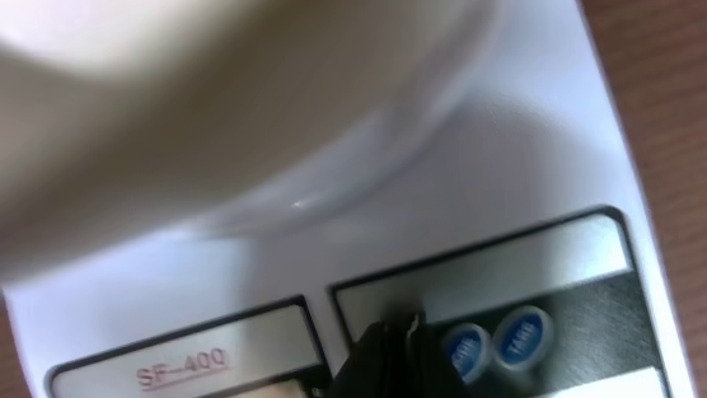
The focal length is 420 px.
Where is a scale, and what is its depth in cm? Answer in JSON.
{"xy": [187, 332], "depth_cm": 9.7}
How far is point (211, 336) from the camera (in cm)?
9.7
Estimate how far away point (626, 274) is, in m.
0.09
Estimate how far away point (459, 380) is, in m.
0.07
